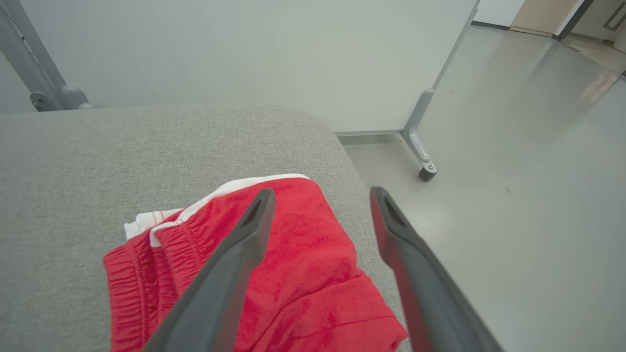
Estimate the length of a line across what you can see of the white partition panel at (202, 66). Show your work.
Physical size ≈ 95.6 cm
Opposite edges: (56, 66), (442, 66)
Size in pixels = 442 − 56 = 386 px
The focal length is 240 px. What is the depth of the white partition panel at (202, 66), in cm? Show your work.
Distance from the camera = focal length × physical size / size in pixels = 240 × 95.6 / 386 = 59.4 cm
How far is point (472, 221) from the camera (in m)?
0.758
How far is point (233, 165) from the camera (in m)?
0.257
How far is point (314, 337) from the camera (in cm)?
14.7
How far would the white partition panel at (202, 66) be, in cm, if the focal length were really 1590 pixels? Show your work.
Distance from the camera = focal length × physical size / size in pixels = 1590 × 95.6 / 386 = 393.8 cm
